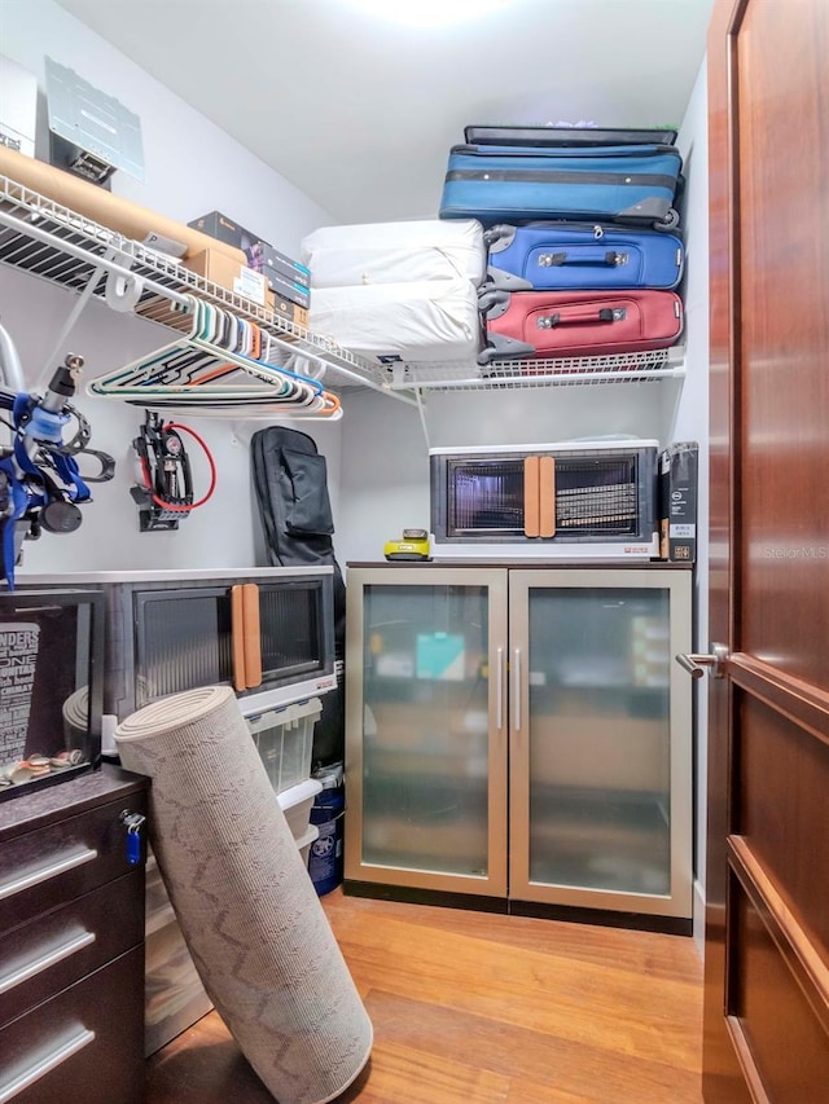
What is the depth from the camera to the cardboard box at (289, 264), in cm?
186.8
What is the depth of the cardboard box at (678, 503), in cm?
195.7
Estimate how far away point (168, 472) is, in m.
1.76
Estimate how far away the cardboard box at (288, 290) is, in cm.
185.3
